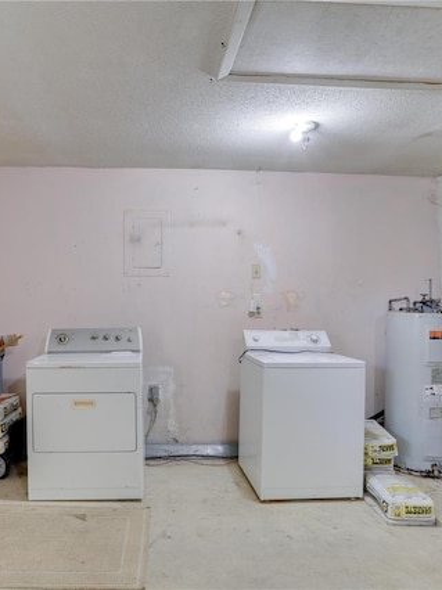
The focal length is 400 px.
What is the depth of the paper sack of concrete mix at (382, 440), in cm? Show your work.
Edges: (374, 419), (374, 456)
Real size ≈ 24.9 cm
Size in the image = 456 − 419 = 37 px
Depth = focal length × real size ÷ size in the image = 400 × 24.9 ÷ 37 = 269.2 cm
